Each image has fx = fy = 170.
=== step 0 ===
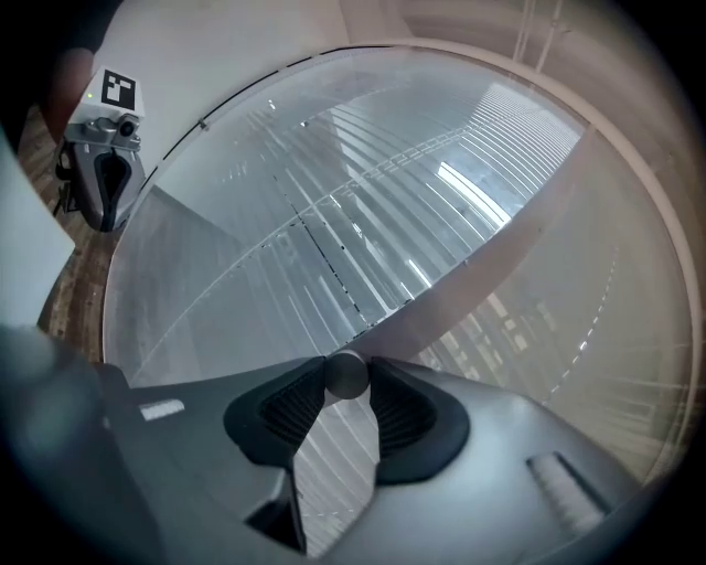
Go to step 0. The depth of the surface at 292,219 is 188 millimetres.
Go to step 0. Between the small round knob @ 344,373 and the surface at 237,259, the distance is 184 millimetres.
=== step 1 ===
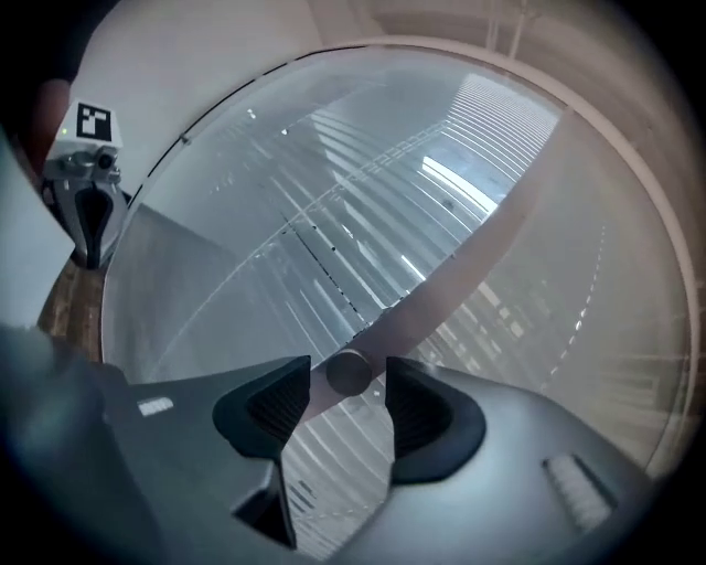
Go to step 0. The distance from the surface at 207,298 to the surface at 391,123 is 380 millimetres.
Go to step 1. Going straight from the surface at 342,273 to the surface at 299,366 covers 94 millimetres.
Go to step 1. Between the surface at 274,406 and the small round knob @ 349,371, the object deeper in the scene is the small round knob @ 349,371.
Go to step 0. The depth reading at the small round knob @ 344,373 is 104 millimetres.
